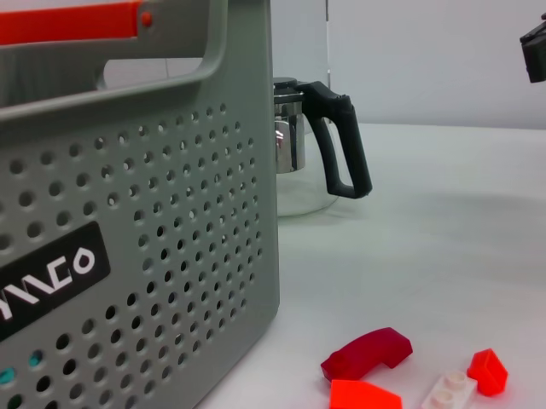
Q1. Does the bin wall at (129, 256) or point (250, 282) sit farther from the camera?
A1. point (250, 282)

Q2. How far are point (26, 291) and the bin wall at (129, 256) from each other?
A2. 4.2 cm

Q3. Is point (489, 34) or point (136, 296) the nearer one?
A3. point (136, 296)

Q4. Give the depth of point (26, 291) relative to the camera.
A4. 16.3 cm

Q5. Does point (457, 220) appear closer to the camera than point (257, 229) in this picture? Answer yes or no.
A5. no

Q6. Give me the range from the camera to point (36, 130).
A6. 15.8 cm

